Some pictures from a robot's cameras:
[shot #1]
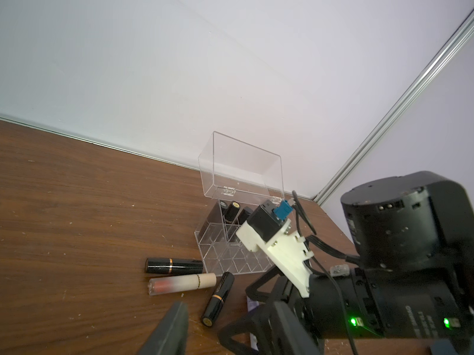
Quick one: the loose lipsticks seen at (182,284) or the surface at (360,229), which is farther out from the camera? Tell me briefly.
Probably the loose lipsticks seen at (182,284).
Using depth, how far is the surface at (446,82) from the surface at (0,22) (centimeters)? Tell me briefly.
Estimated: 104.2 cm.
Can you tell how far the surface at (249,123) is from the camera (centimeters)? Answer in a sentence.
The depth is 57.2 cm.
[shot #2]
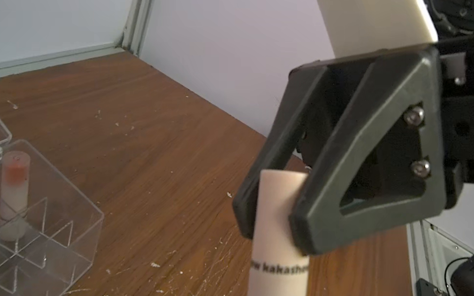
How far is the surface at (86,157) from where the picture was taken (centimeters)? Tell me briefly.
Looks like 48.5 cm.
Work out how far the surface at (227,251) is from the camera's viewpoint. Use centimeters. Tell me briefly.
Depth: 44.0 cm.
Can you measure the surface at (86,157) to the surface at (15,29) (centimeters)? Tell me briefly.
23.5 cm or so.
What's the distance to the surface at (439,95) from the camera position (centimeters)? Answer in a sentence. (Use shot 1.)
The surface at (439,95) sits about 65.3 cm away.
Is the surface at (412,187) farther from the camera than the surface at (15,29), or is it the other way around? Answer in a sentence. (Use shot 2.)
It would be the surface at (15,29).
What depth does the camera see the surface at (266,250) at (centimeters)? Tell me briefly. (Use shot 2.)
Roughly 10.0 cm from the viewpoint.
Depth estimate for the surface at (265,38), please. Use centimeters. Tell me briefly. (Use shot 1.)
Around 46.7 cm.
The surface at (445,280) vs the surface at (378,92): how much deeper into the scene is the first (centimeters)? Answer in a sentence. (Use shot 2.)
It's 37.1 cm farther away.
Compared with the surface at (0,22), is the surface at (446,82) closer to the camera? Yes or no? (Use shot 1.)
no
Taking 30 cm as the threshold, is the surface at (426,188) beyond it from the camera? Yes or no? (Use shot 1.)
no
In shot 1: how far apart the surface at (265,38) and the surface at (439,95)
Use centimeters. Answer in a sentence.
I get 57.6 cm.
